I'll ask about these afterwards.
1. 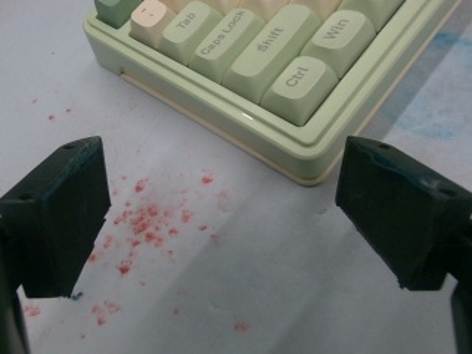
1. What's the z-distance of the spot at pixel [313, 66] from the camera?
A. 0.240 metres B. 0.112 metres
B
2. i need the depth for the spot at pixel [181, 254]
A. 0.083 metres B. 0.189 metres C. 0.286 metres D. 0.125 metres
D
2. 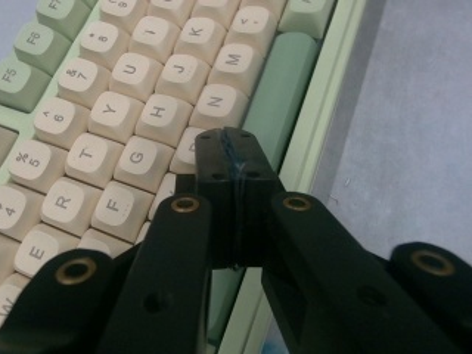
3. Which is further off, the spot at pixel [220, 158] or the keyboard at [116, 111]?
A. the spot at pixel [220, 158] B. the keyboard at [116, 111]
B
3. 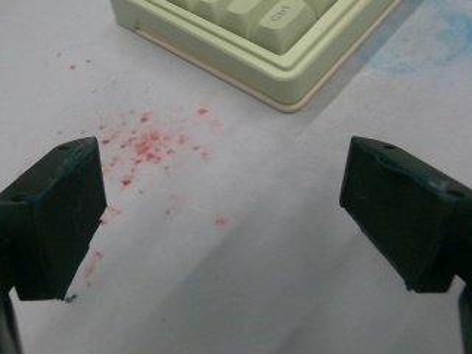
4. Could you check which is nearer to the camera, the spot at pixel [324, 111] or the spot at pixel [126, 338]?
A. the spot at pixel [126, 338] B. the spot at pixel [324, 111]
A
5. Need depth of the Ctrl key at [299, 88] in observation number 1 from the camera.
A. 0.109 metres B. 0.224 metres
A
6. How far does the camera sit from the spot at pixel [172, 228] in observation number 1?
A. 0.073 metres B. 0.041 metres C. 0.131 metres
C
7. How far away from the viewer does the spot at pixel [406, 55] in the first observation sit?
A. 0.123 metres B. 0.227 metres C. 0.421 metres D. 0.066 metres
A
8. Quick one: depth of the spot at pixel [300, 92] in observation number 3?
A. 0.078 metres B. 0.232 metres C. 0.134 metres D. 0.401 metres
C
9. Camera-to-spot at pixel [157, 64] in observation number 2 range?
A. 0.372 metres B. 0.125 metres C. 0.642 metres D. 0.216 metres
B
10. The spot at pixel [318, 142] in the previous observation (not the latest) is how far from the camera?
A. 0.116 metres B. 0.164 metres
A
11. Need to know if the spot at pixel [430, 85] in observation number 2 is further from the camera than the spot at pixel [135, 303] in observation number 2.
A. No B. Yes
B
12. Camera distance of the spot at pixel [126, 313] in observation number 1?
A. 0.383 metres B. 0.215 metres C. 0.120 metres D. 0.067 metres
C
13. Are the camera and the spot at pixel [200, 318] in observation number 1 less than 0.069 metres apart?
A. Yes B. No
B
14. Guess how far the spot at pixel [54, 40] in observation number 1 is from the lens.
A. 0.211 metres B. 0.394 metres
A
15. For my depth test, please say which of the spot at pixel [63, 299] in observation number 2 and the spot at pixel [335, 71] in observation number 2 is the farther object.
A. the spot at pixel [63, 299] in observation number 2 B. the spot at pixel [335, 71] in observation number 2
B
